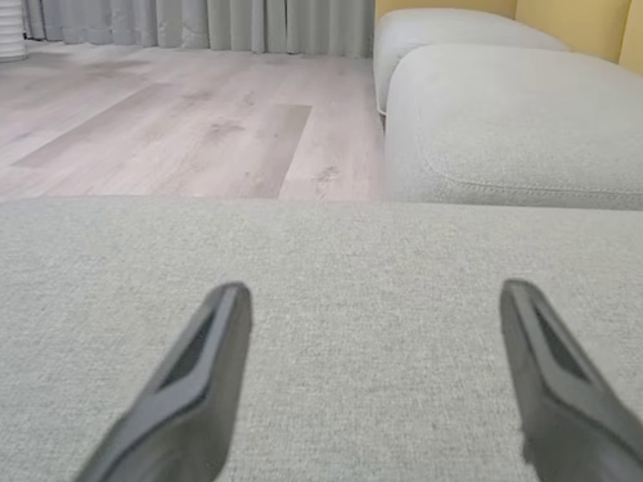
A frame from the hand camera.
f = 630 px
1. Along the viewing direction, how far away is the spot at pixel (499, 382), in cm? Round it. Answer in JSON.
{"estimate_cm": 28}
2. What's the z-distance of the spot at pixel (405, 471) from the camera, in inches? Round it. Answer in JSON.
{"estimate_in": 9}
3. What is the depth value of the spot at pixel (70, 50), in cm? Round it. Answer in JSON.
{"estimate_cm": 344}
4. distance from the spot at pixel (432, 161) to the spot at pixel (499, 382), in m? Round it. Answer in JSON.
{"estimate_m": 0.50}
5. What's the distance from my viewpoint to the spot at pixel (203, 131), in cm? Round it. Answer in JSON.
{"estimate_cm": 209}
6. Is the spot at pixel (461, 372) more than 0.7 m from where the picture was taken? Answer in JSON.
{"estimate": false}
